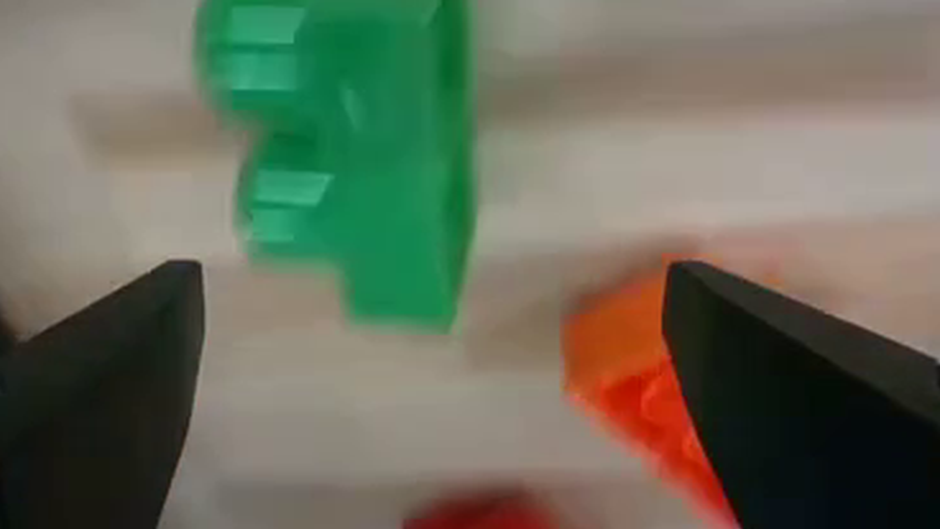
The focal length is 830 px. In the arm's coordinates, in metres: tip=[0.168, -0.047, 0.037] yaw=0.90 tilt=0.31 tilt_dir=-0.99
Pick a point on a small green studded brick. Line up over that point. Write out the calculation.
Small green studded brick: pixel (353, 118)
Spot straight below the gripper: (442, 211)
Error right in the image ~ -0.013 m
Error up in the image ~ 0.015 m
Image right, in the arm's axes = (cos(yaw), sin(yaw)) = (cos(0.90), sin(0.90)) = (0.622, 0.783)
Image up, in the arm's axes = (-sin(yaw), cos(yaw)) = (-0.783, 0.622)
Move = error right * image right + error up * image up = -0.013 * (0.622, 0.783) + 0.015 * (-0.783, 0.622) = (-0.020, -0.001) m
Goal = tip + move = (0.168, -0.047) + (-0.020, -0.001) = (0.148, -0.048) m
Distance to move = sqrt((-0.020)**2 + (-0.001)**2) = 0.02002 m
Lined up to begin with (within 0.02 m)? 0.02002 >= 0.02, so no
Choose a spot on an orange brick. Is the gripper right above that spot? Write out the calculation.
Orange brick: pixel (639, 376)
Spot straight below the gripper: (442, 211)
Error right in the image ~ 0.041 m
Error up in the image ~ -0.052 m
Image right, in the arm's axes = (cos(yaw), sin(yaw)) = (cos(0.90), sin(0.90)) = (0.622, 0.783)
Image up, in the arm's axes = (-sin(yaw), cos(yaw)) = (-0.783, 0.622)
Move = error right * image right + error up * image up = 0.041 * (0.622, 0.783) + (-0.052) * (-0.783, 0.622) = (0.066, 0.000) m
Goal = tip + move = (0.168, -0.047) + (0.066, 0.000) = (0.234, -0.047) m
Distance to move = sqrt(0.066**2 + 0.000**2) = 0.066 m
Lined up (within 0.02 m)? 0.066 >= 0.02, so no
